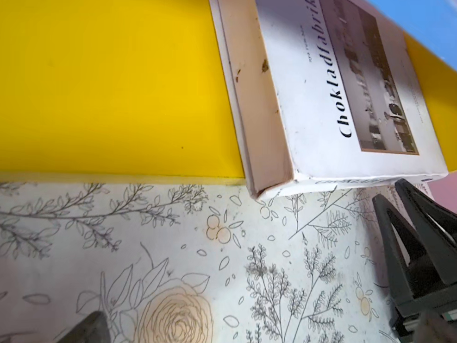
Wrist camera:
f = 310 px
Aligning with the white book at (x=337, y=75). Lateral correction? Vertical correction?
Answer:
right 5.7 centimetres, up 3.1 centimetres
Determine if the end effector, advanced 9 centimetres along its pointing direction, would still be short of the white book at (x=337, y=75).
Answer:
yes
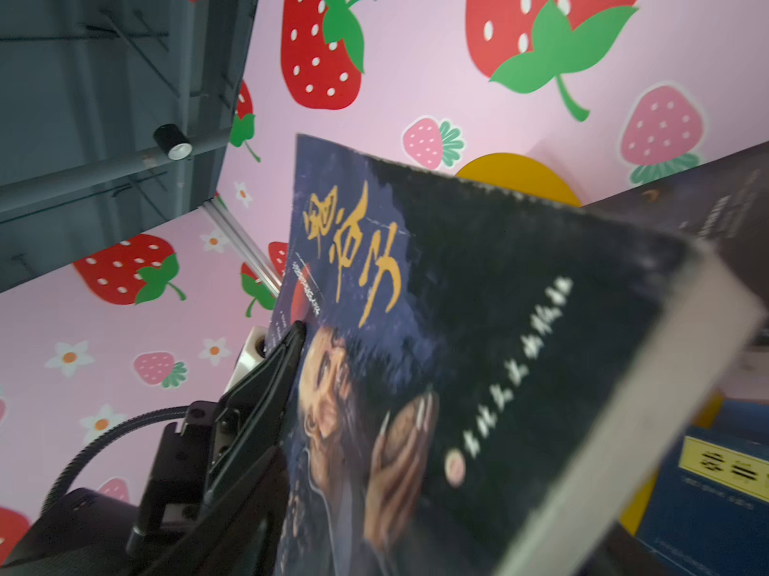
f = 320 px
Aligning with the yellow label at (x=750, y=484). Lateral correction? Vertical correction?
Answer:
right 29.7 centimetres, down 18.4 centimetres
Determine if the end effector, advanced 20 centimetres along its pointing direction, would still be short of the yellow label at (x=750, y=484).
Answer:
no
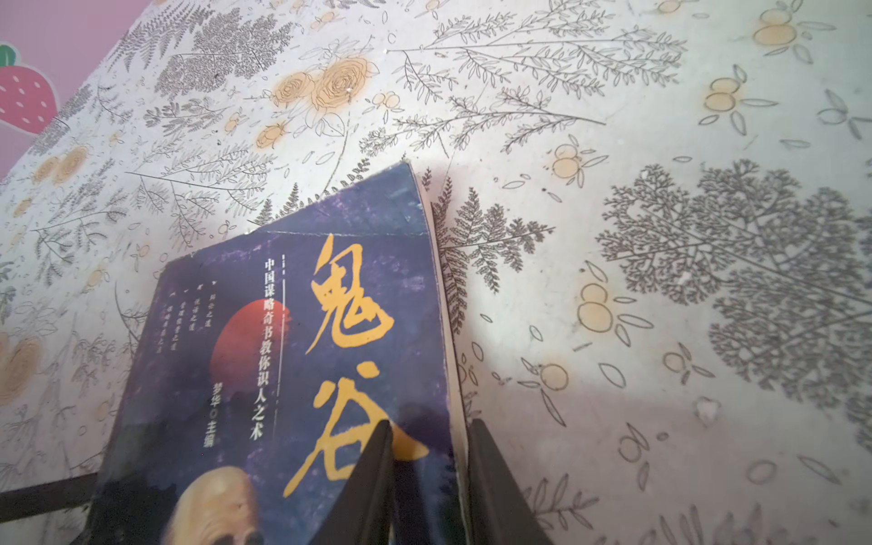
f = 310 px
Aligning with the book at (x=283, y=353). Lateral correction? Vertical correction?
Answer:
left 5.5 centimetres, up 0.7 centimetres
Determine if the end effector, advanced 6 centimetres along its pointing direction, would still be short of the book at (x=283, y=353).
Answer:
no
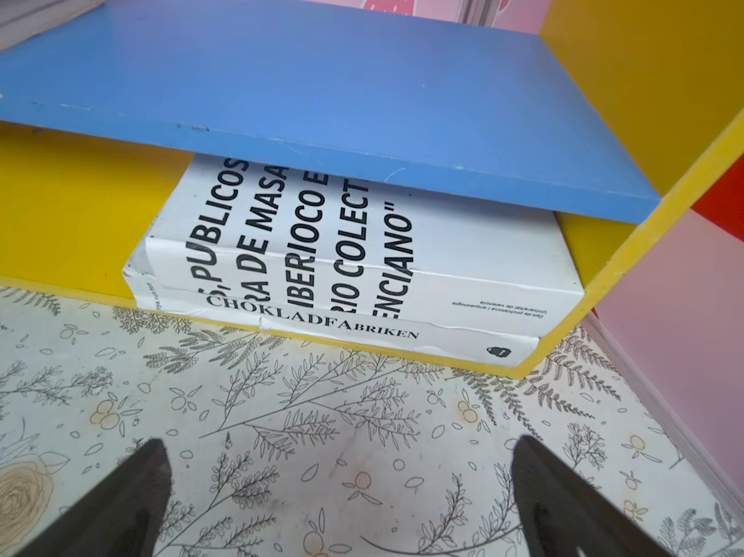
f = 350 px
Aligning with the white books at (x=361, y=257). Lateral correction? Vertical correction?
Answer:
right 1.2 centimetres, up 0.8 centimetres
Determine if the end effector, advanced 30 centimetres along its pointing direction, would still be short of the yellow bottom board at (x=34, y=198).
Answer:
no
